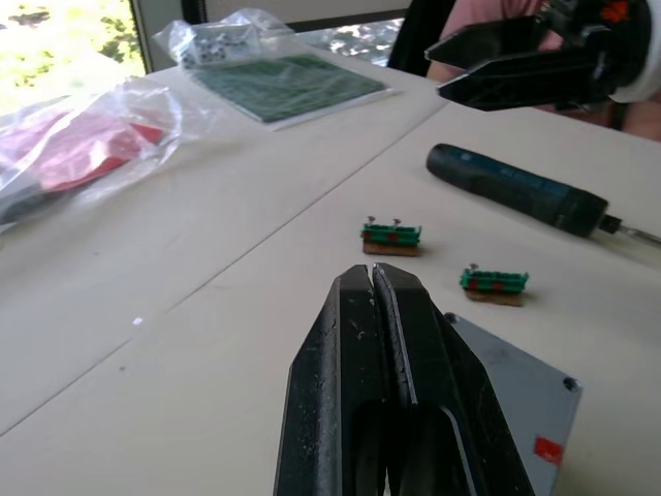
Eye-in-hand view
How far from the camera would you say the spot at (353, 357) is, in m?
The spot at (353, 357) sits about 0.063 m away.

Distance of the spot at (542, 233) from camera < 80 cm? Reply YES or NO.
YES.

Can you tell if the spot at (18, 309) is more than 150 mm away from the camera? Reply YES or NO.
YES.

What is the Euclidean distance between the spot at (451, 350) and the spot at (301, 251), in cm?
About 27.3 cm.

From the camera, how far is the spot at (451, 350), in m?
That's 0.068 m.

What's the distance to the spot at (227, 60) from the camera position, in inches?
Maybe 25.3 in.

